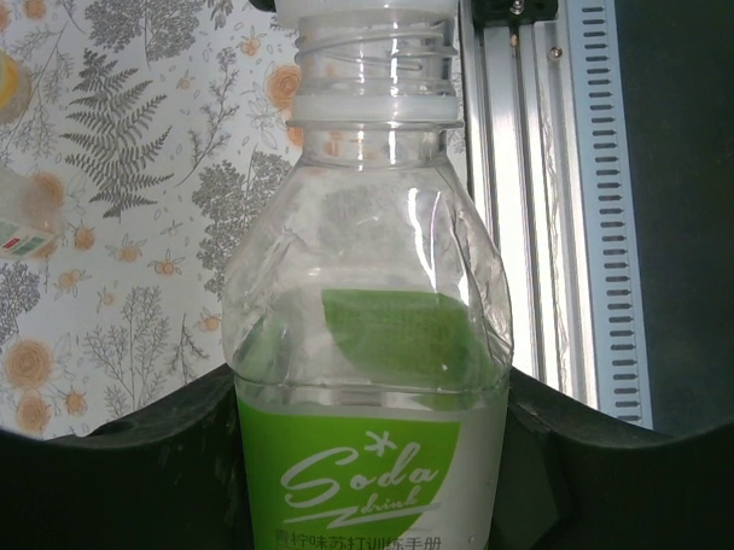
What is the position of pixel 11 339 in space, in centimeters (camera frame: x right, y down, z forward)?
(-30.6, 5.6, 40.2)

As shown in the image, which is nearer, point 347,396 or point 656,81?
point 347,396

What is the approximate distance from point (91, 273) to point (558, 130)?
41.5 centimetres

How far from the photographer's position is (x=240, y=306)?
0.09 m

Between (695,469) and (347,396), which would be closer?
(695,469)

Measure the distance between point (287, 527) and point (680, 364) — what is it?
1.273ft

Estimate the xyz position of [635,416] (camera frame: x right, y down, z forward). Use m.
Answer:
(0.212, 0.112, 0.369)

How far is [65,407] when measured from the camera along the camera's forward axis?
1.291 ft

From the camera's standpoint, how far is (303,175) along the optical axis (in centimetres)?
9.1

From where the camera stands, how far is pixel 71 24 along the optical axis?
0.43 meters

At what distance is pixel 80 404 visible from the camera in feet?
1.29

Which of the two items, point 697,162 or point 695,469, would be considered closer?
point 695,469

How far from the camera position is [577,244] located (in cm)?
38.4

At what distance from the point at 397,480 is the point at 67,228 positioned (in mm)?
430

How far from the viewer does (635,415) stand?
36.9 centimetres

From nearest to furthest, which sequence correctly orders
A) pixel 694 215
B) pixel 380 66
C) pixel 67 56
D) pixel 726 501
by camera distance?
pixel 726 501 → pixel 380 66 → pixel 694 215 → pixel 67 56

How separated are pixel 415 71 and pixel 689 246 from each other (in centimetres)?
39.2

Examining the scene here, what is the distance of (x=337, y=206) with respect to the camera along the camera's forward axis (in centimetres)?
8.6

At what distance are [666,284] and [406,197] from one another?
0.38 meters

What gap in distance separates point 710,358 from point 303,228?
40.7 cm

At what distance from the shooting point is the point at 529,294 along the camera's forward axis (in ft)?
1.25

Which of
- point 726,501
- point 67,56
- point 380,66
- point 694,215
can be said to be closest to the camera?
point 726,501

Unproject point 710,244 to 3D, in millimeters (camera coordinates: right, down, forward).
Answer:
(278, -25, 378)
